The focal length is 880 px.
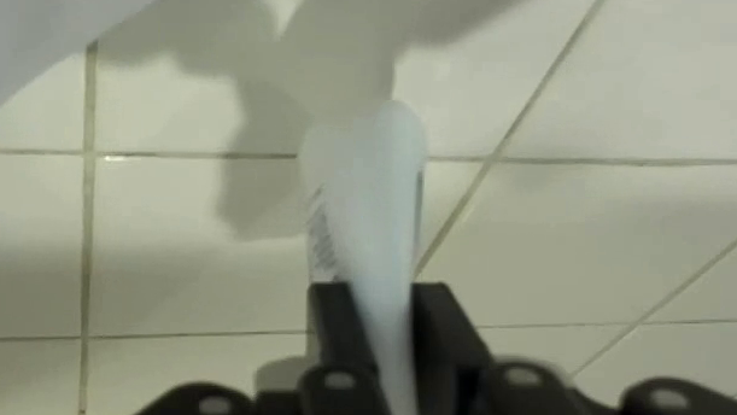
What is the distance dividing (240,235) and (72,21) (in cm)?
11.7

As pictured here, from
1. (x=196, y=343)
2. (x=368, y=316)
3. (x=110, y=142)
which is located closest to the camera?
(x=368, y=316)

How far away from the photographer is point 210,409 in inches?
4.57

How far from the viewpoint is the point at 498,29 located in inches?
8.20

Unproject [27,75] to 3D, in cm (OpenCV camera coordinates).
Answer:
(-6.6, -2.6, 16.4)

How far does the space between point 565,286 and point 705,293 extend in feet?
0.208

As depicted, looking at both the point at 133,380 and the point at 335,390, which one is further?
the point at 133,380

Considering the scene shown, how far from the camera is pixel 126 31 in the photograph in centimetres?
18.6

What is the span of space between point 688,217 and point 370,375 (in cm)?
20.3

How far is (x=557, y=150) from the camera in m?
0.257

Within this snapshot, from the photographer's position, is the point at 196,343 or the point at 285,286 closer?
the point at 285,286

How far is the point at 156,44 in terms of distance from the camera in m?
0.191

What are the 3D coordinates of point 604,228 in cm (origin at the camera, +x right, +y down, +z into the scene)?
(7.5, 0.7, 30.3)

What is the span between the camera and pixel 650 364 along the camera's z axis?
1.400ft

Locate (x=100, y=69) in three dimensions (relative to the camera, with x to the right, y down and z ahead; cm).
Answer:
(-6.1, -3.2, 19.5)

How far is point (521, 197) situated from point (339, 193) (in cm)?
11.6

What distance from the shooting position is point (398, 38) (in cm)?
20.4

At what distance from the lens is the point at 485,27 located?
0.207 meters

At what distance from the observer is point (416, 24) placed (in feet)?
0.661

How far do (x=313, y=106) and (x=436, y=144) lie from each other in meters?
0.040

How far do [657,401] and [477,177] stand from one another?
140mm

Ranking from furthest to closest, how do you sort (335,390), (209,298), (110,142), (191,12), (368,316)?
(209,298) > (110,142) > (191,12) > (368,316) > (335,390)

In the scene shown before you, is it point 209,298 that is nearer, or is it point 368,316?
point 368,316
